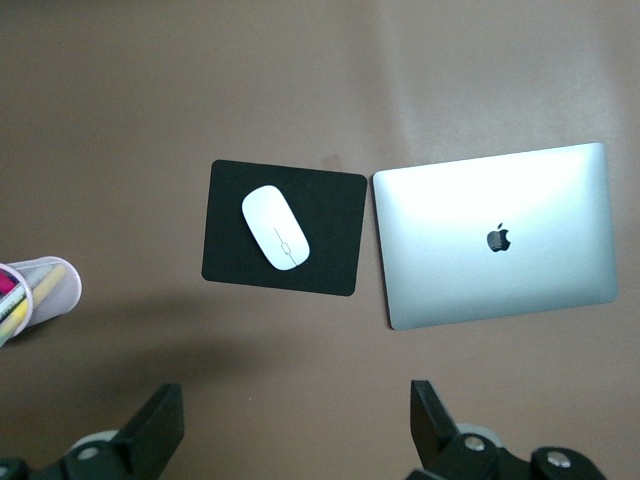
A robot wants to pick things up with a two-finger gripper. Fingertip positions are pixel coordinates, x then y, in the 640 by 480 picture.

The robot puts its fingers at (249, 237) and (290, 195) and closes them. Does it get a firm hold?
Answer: Yes

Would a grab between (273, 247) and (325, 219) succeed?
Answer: No

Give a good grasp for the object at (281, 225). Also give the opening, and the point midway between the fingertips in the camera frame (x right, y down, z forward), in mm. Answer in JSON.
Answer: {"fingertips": [[251, 241], [302, 214]], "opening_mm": 77, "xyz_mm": [-61, -21, 510]}

